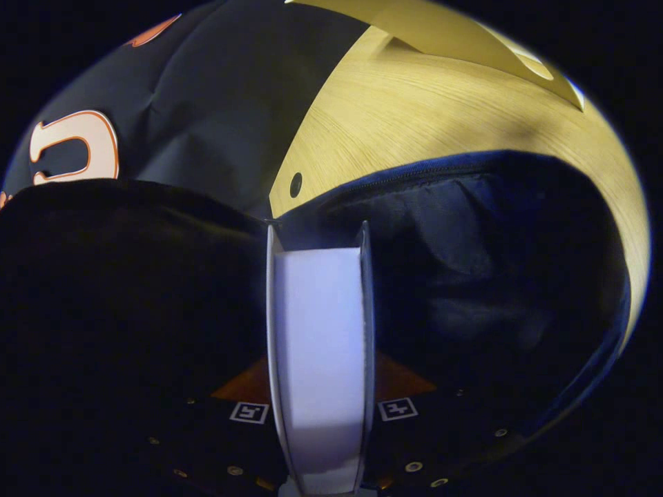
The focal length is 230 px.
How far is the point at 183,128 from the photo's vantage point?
289 mm

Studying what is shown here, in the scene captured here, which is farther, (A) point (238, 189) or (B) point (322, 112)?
(A) point (238, 189)

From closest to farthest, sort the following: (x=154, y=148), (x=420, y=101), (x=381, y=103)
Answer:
(x=420, y=101) → (x=381, y=103) → (x=154, y=148)

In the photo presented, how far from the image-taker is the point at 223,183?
43.7 centimetres

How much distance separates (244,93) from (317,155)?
8.23 inches

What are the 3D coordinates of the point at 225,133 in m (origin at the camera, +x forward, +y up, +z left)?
(0.359, 0.274, 0.214)

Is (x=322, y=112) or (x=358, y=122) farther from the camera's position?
(x=322, y=112)

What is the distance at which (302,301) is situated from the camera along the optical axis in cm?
9.1

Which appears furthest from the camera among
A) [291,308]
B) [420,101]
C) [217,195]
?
[217,195]

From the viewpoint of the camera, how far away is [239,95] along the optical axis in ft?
0.939

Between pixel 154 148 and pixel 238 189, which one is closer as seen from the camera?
pixel 154 148

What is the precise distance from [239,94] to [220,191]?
0.253m

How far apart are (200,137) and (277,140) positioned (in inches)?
6.95

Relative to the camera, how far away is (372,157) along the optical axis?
9.27 inches

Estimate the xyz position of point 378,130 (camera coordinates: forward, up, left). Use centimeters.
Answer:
(22.5, 16.0, -5.9)

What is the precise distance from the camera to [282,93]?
1.081 ft

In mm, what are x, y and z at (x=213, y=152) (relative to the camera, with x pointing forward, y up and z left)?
(386, 239, 251)

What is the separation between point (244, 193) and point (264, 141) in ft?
0.495

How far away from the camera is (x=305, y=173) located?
1.261 ft

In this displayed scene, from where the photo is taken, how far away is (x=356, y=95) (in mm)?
258

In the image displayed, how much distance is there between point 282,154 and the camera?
483 mm

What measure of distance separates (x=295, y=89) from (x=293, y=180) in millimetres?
233

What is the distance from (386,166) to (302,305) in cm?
19.4
